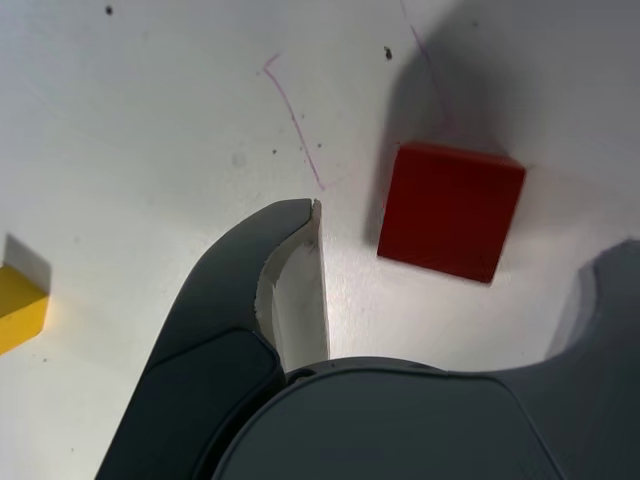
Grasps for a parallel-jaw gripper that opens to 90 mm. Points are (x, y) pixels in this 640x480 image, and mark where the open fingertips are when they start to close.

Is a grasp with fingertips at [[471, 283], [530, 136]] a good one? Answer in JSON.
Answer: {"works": true}

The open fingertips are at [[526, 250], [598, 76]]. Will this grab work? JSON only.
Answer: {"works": false, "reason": "slips"}

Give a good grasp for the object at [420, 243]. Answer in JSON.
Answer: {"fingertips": [[368, 186], [535, 221]]}

